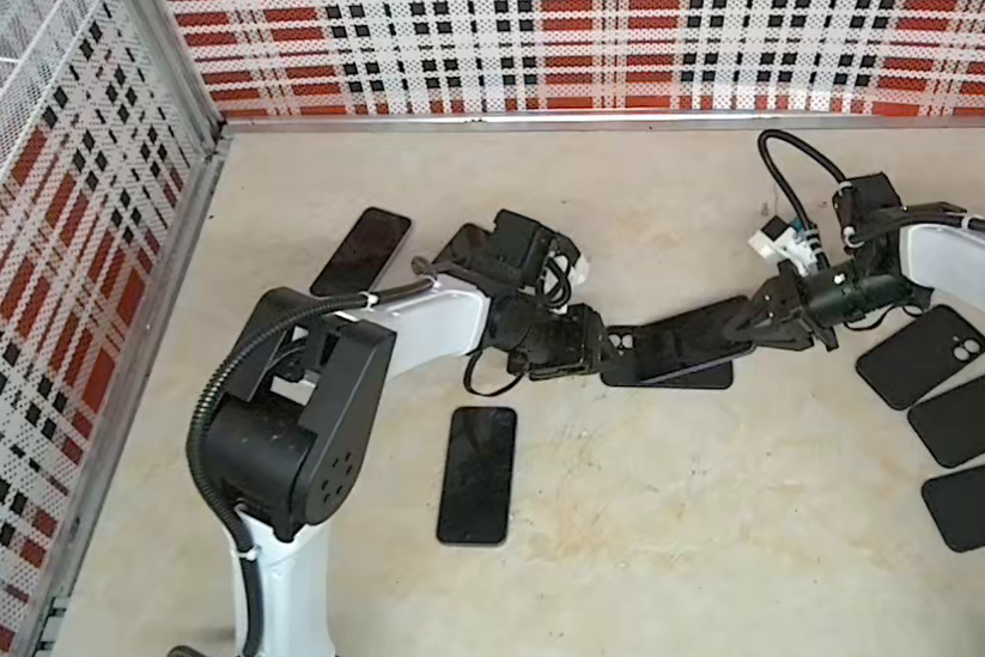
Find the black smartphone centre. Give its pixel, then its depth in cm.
(474, 509), 88.3 cm
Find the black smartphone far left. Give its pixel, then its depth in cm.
(376, 236), 111.7 cm
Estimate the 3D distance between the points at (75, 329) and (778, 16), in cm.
93.2
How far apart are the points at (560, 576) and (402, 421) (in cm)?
24.0
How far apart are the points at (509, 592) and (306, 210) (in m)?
0.56
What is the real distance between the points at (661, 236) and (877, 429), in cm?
34.3
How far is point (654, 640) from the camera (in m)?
0.81
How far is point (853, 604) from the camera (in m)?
0.83
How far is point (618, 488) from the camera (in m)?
0.90
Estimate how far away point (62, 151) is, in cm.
95.2
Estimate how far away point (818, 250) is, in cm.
93.3
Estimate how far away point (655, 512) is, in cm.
88.8
